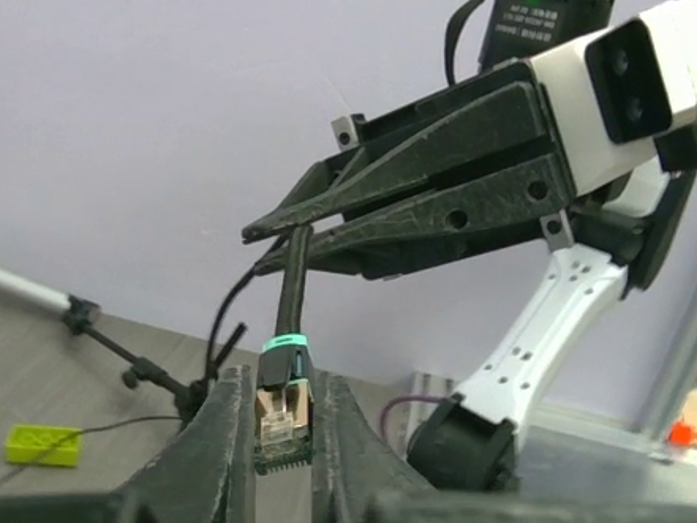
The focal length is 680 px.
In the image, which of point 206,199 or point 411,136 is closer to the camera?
point 411,136

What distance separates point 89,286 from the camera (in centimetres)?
91.3

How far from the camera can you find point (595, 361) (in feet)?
2.786

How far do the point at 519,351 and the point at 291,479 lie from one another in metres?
0.255

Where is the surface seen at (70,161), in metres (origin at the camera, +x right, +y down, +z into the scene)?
(-0.358, -0.128, 0.858)

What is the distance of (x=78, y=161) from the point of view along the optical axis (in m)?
0.856

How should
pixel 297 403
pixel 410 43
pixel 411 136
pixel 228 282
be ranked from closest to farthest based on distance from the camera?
pixel 297 403
pixel 411 136
pixel 410 43
pixel 228 282

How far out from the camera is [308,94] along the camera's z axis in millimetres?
786

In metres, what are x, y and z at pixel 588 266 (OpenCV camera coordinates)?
(0.207, 0.005, 0.611)

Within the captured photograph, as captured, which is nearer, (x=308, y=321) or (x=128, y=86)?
(x=128, y=86)

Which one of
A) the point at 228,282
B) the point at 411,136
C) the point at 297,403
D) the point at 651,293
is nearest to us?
the point at 297,403

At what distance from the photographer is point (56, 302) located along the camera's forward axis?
830mm

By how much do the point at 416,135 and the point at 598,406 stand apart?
70.1 cm

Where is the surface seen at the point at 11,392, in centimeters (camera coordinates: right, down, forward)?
(-35.9, 13.9, 69.3)

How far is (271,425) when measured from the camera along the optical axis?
0.133 metres

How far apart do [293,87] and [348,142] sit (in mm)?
494

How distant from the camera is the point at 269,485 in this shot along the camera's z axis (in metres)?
0.646

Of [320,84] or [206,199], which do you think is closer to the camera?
[320,84]

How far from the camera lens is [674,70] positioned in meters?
0.244

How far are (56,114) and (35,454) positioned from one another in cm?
44.2

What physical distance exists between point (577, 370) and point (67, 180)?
27.13 inches

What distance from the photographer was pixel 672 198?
603 millimetres

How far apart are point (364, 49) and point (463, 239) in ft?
1.677
